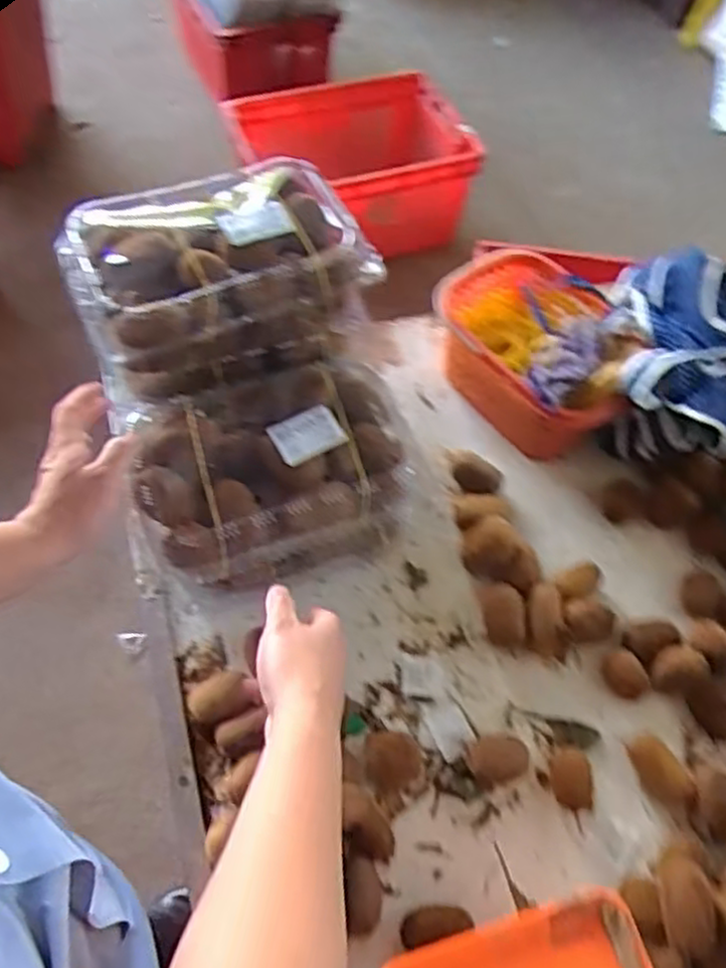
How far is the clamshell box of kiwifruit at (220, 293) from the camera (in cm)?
75.3
